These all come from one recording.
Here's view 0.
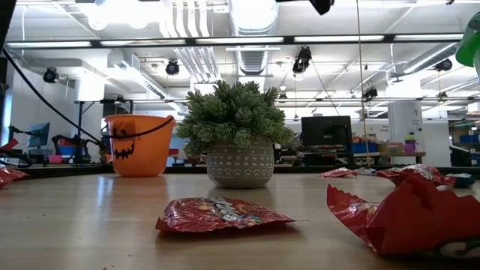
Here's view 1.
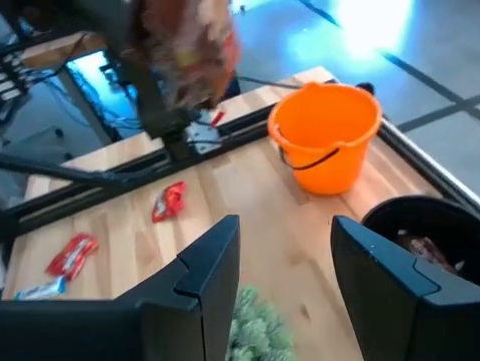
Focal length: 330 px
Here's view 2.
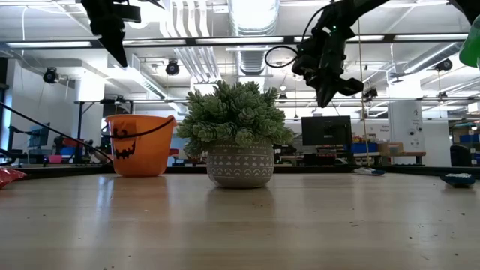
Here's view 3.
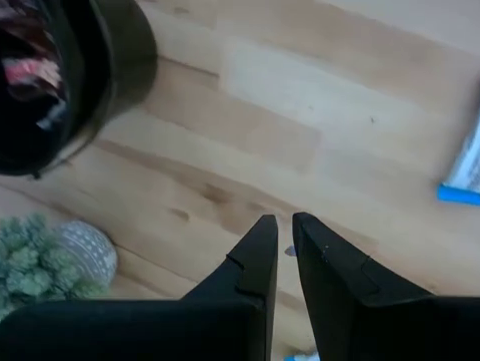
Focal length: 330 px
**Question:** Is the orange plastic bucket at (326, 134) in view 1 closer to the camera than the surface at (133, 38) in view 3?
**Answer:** No

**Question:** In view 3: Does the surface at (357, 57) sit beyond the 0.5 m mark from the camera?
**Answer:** No

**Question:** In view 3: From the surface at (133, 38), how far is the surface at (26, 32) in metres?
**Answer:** Approx. 0.078 m

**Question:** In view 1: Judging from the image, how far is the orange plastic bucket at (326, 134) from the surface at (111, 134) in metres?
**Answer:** Approx. 1.477 m

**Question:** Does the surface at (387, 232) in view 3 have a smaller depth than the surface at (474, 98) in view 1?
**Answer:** Yes

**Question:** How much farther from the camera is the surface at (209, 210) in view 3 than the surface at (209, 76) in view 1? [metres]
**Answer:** 0.236 m

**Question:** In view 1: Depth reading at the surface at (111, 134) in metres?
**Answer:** Approx. 1.784 m

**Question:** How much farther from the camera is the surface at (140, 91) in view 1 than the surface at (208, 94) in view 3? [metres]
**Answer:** 0.244 m

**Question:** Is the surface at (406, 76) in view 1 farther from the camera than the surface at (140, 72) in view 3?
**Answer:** Yes

